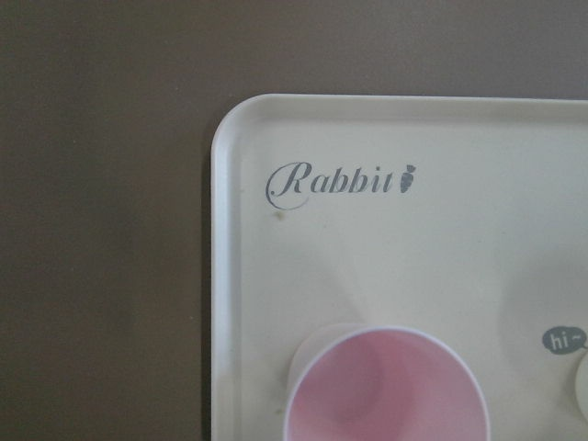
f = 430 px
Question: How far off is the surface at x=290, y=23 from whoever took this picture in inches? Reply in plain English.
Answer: That's 10.0 in.

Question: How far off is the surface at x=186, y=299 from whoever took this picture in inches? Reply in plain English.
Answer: That's 9.1 in.

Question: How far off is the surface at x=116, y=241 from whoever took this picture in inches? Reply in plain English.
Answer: That's 9.1 in.

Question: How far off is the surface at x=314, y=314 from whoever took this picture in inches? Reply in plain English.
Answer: That's 9.3 in.

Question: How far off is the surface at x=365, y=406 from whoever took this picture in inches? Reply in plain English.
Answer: That's 9.2 in.

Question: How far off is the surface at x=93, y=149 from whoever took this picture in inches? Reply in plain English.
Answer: That's 9.2 in.

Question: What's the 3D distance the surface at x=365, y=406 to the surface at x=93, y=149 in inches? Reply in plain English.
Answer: Approximately 8.1 in.

